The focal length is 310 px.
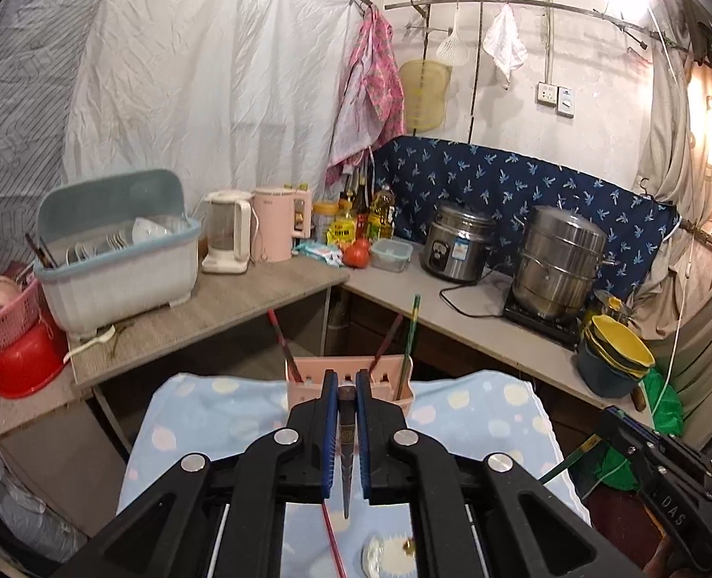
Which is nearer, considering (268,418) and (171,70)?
(268,418)

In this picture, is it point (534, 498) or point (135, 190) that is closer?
point (534, 498)

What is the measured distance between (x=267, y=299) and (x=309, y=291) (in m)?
0.129

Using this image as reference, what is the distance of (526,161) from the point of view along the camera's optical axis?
1.015 meters

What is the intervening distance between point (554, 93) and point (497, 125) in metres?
0.333

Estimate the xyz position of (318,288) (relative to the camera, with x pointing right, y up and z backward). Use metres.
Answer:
(-0.107, 0.002, -0.858)

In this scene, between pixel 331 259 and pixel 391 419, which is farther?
pixel 331 259

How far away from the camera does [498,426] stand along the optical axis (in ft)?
1.611

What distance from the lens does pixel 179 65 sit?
569 mm

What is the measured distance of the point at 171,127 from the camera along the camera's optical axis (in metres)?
0.656

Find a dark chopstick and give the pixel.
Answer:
(346, 452)

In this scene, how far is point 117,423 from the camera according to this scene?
0.492 m

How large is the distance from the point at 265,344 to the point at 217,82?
36.95 inches

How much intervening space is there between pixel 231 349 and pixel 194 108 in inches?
32.80

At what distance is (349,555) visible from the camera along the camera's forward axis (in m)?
0.281

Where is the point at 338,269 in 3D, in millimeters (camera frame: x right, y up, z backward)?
(-57, 64, -988)

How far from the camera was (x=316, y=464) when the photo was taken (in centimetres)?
6.8

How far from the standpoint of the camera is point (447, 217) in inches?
40.49
